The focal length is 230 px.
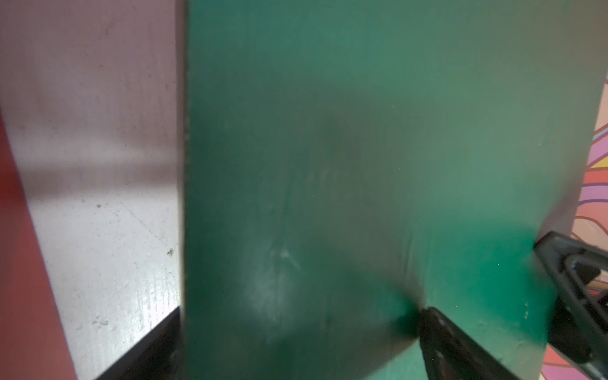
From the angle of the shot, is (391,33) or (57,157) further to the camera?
(57,157)

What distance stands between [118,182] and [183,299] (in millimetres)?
100

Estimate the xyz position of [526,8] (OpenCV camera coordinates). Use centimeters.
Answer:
(9.4, -7.2, 9.8)

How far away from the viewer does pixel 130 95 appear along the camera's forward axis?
128 mm

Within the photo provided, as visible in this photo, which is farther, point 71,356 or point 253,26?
point 71,356

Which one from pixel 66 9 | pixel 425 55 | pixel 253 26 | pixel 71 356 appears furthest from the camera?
pixel 71 356

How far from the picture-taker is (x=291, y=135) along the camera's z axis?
6.0cm

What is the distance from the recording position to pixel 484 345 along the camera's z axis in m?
0.126

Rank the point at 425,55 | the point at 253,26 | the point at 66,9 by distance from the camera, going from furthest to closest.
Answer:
the point at 66,9
the point at 425,55
the point at 253,26

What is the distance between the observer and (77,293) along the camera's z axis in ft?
0.429

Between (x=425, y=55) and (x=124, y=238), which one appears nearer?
(x=425, y=55)

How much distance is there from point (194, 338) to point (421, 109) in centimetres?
9.9

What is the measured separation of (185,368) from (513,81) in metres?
0.160

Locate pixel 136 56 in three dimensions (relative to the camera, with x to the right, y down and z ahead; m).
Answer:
(-0.092, -0.069, 0.126)

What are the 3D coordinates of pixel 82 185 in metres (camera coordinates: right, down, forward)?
(-0.119, -0.002, 0.124)

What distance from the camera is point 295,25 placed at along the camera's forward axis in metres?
0.056

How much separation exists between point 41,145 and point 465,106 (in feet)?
0.634

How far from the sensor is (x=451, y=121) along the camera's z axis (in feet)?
0.281

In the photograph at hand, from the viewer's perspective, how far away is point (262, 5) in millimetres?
53

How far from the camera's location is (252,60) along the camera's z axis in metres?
0.054

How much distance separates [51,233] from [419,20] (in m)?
0.189

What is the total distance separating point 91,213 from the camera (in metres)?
0.128

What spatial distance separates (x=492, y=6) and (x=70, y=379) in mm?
271
